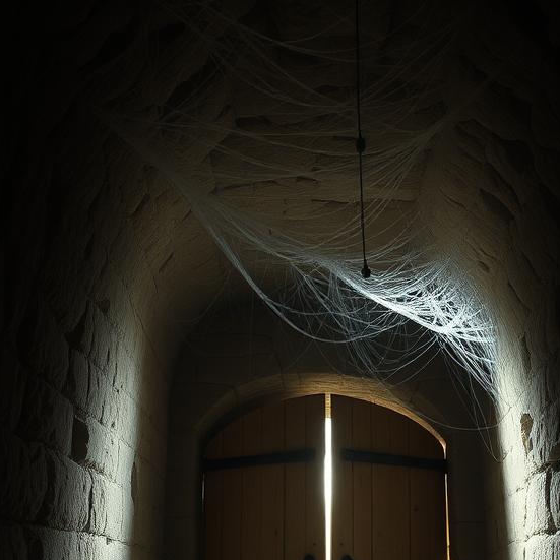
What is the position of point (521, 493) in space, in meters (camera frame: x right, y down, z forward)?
(1.06, 0.93, 3.36)

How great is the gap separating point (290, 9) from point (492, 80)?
2.12 ft

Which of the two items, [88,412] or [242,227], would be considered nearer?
[88,412]

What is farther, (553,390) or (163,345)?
(163,345)

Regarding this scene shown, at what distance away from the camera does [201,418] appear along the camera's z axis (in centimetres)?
468

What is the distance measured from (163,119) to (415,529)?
117 inches

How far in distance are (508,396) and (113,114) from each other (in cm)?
218

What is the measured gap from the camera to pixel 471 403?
4608 millimetres

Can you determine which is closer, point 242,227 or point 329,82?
point 329,82

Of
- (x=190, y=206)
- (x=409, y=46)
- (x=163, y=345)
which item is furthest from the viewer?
(x=163, y=345)

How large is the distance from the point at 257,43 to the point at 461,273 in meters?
1.57

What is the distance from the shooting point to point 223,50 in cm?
260

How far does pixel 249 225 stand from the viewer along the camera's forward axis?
3539 millimetres

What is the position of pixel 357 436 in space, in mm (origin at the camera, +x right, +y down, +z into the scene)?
(474, 960, 4789)

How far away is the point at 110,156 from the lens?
2643 millimetres

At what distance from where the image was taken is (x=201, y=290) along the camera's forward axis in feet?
14.6

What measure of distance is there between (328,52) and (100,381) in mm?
1431

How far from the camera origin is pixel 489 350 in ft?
12.5

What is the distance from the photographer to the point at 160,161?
9.43 feet

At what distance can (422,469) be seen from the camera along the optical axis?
4756 millimetres

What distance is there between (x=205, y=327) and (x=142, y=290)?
130 centimetres

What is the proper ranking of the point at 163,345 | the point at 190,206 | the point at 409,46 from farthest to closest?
the point at 163,345, the point at 190,206, the point at 409,46

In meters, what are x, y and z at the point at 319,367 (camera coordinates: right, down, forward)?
(0.23, 0.51, 4.65)
